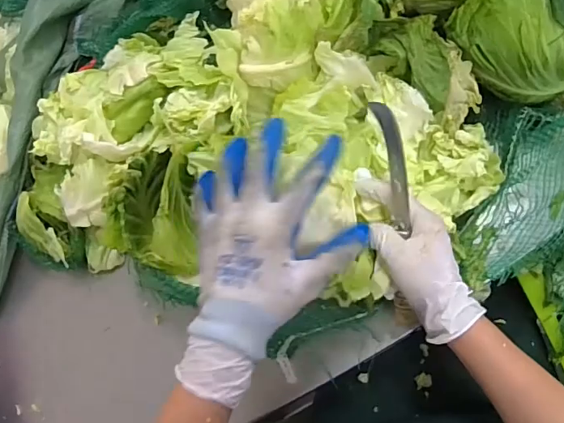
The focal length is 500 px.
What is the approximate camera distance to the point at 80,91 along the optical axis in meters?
0.570

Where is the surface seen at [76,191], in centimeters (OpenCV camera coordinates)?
(-24.3, -2.2, 55.5)

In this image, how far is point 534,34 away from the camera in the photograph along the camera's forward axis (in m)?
0.396

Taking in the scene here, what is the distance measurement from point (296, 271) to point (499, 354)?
176 mm

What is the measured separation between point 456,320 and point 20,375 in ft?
1.796

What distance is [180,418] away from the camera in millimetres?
334

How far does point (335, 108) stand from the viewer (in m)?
0.523

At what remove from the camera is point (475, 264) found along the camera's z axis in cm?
46.5

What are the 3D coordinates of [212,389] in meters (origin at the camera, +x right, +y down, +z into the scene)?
(-0.050, 0.125, 0.334)

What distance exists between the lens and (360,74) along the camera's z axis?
1.608 ft

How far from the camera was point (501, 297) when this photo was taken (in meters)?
0.566

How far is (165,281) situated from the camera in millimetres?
483

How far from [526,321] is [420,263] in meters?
0.262

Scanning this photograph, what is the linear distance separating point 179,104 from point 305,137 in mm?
154

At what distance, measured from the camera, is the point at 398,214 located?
415 mm

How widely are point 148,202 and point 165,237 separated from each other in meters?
0.073

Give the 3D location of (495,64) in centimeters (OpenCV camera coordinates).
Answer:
(20.8, -14.2, 43.9)
